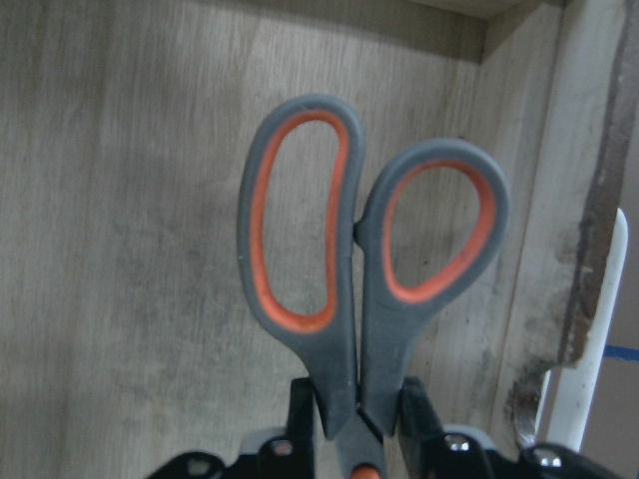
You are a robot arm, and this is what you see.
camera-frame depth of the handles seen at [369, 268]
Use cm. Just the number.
13.8
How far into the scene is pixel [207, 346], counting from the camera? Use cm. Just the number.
19.7
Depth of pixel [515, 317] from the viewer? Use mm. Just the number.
176
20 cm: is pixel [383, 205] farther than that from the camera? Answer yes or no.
No.
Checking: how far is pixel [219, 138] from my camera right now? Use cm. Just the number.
18.5
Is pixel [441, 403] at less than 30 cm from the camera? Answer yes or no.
Yes.
